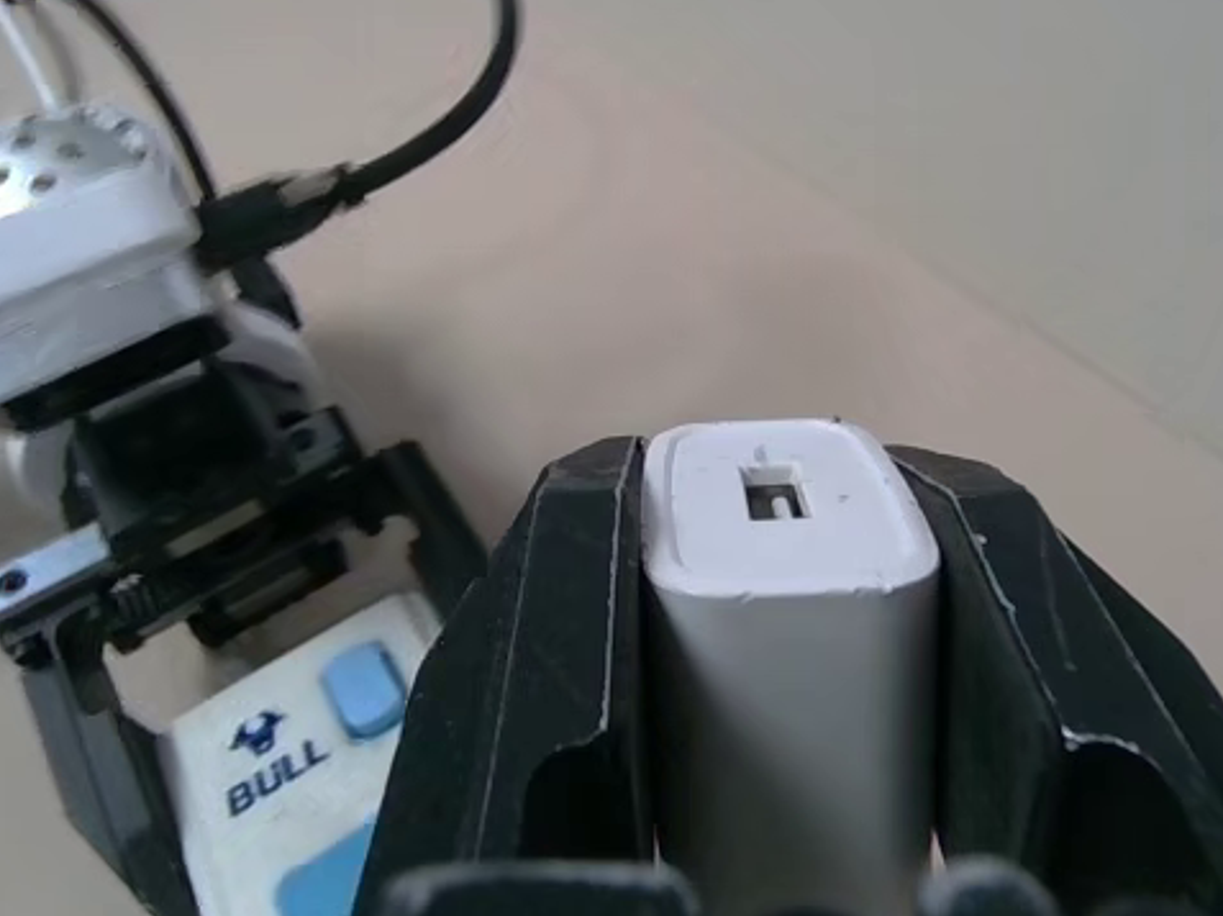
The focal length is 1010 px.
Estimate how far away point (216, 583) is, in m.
0.217
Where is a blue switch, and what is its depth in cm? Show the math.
Pixel: (365, 686)
Opposite edges: (333, 707), (397, 675)
Apparent size = √((397 - 333)² + (707 - 675)²) = 72 px
Physical size ≈ 1.4 cm
Distance from the camera = focal length · physical size / apparent size = 1010 · 1.4 / 72 = 19.6 cm
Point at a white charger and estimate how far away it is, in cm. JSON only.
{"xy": [790, 550], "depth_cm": 7.4}
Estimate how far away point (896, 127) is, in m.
0.399
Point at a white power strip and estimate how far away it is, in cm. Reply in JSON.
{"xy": [278, 763], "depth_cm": 19.3}
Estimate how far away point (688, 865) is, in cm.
7.5
